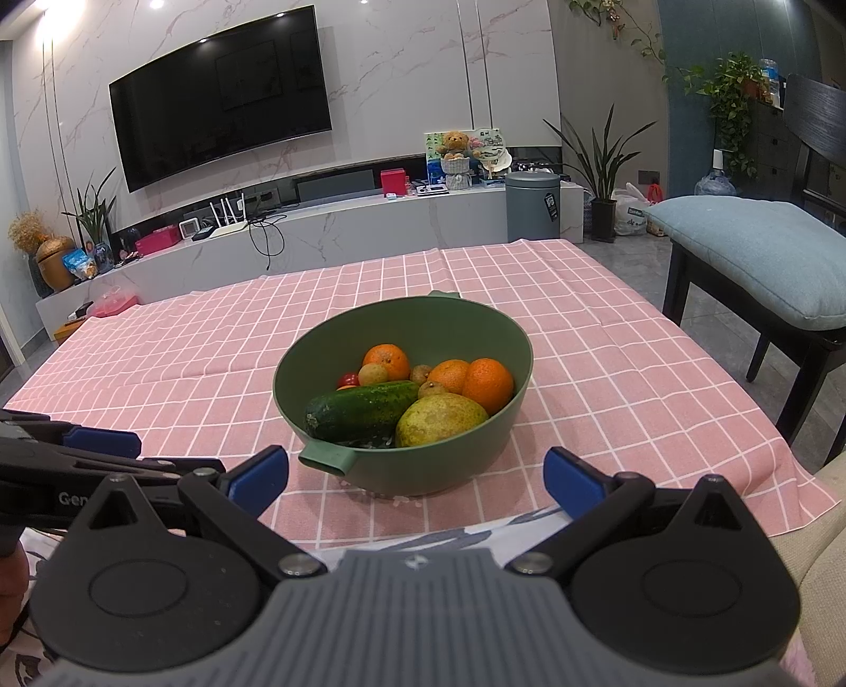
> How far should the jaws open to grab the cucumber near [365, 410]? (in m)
Around 0.040 m.
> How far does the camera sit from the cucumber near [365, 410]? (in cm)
Around 27.8 cm.
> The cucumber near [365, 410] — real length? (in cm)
Around 7.7 cm.
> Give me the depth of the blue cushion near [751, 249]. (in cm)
Around 40.3 cm.
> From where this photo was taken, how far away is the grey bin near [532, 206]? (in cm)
Around 155.6 cm.
